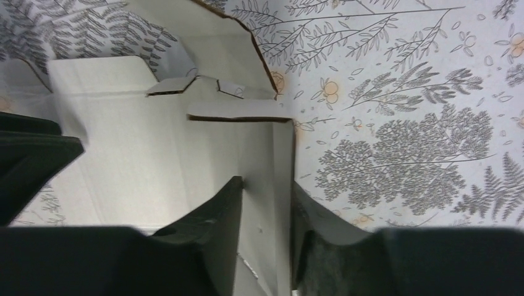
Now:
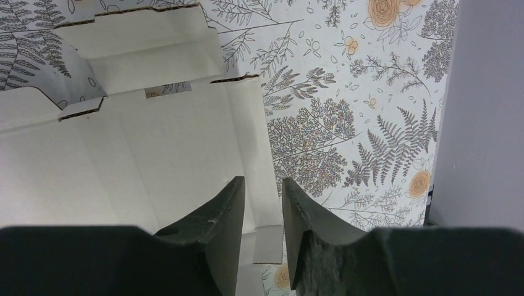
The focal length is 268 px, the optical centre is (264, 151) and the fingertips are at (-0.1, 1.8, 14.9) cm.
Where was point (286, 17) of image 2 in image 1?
[443, 3]
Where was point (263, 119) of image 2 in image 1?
[380, 119]
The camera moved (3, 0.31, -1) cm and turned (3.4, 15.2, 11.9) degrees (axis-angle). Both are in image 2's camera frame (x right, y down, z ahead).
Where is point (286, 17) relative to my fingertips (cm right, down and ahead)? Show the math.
In image 1: (443, 3)
Lens distortion: small
With the camera's turn undone = (443, 3) rotated by (-3.4, -15.2, -11.9) degrees = (324, 16)
Disparity in x = 324 - 286 = 38 px
Pixels from centre = 324 - 264 = 60 px
Depth = (focal length · move right - pixels from centre · move ahead) / disparity = (268 · 3 - 60 · (-1)) / 38 = (804 - (-60)) / 38 = 864 / 38 = 22.7 cm
Right of the camera = (x - centre x) · depth / focal length = (286 - 264) · 22.7 / 268 = 1.9 cm
Down from the camera = (y - centre y) · depth / focal length = (17 - 151) · 22.7 / 268 = -11.3 cm
From the fingertips = (right, down, depth) - fingertips = (1.9, -11.3, 22.7) - (-0.1, 1.8, 14.9) = (2.0, -13.1, 7.8) cm
Between the fingers? no
